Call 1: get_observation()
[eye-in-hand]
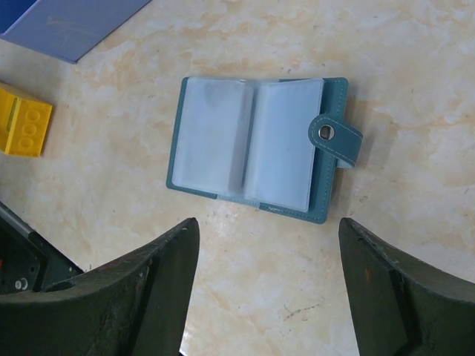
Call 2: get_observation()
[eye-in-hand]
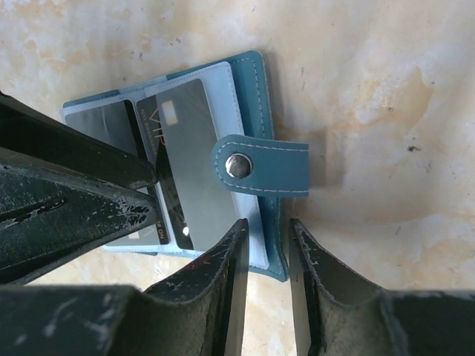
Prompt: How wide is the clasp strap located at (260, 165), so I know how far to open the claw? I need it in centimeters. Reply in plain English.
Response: The breadth of the clasp strap located at (260, 165) is about 2.3 centimetres.

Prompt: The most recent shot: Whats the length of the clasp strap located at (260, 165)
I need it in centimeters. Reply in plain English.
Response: A ruler laid along the clasp strap located at (260, 165) would read about 4.0 centimetres.

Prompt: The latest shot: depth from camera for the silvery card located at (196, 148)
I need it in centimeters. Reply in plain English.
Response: From the lens, the silvery card located at (196, 148) is about 15.5 centimetres away.

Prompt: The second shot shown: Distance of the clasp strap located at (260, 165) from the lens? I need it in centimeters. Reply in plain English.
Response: The camera sees the clasp strap located at (260, 165) at a depth of 12.7 centimetres.

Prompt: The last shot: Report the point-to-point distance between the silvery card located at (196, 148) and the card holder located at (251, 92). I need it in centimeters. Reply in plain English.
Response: The actual distance between the silvery card located at (196, 148) and the card holder located at (251, 92) is close to 4.0 centimetres.

